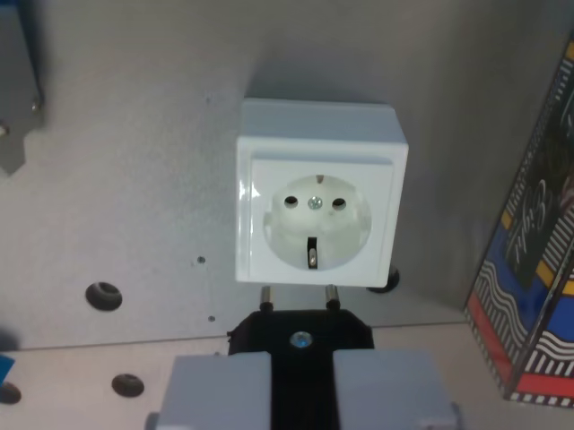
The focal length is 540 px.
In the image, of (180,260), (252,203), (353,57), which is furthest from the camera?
(180,260)

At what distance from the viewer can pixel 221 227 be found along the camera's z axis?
10.18 inches

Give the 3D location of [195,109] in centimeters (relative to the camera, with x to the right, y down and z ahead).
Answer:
(-3.9, -4.6, 23.2)

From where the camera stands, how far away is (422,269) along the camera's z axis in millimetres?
268

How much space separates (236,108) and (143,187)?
5.7cm

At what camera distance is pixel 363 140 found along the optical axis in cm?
19.3

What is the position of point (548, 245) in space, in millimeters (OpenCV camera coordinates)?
(99, 11, 208)

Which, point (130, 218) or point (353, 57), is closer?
point (353, 57)

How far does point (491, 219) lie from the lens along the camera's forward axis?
255mm

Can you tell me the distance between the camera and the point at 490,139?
0.777 ft

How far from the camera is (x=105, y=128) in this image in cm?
23.6

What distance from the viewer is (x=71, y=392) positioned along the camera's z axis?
307mm

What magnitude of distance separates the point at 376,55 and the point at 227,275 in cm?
12.5

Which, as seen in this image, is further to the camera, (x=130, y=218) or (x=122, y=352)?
(x=122, y=352)

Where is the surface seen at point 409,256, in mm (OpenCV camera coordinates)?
(59, 19, 265)

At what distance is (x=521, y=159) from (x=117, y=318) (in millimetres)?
209

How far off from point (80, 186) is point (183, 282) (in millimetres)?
67

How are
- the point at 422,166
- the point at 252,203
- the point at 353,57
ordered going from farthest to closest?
the point at 422,166, the point at 353,57, the point at 252,203

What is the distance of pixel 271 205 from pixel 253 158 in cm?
2.0

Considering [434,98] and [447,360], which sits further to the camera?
[447,360]

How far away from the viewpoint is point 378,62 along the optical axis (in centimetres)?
22.2

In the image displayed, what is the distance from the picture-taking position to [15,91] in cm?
20.7

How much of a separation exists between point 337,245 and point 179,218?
8.2 centimetres
